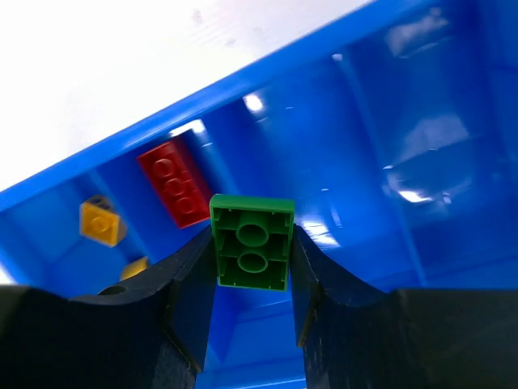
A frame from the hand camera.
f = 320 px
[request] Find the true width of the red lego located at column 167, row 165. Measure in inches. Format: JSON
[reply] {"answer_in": 1.4}
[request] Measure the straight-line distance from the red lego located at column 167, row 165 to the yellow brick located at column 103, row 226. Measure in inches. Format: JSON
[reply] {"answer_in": 3.4}
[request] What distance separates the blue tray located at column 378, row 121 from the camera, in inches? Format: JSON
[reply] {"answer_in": 8.4}
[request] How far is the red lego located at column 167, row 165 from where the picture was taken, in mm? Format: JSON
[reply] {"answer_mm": 230}
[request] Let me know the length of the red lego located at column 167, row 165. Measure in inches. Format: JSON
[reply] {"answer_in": 2.5}
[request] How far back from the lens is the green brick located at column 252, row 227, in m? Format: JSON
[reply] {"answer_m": 0.130}
